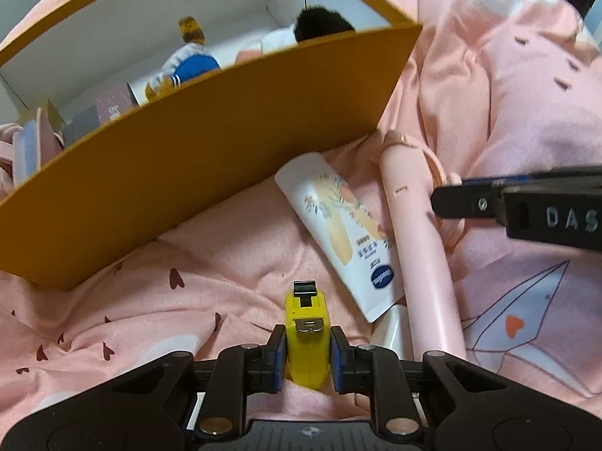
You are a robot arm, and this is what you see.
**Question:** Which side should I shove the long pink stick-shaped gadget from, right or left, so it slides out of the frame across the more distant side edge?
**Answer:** Right.

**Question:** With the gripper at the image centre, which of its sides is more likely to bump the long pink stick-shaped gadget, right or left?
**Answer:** Right.

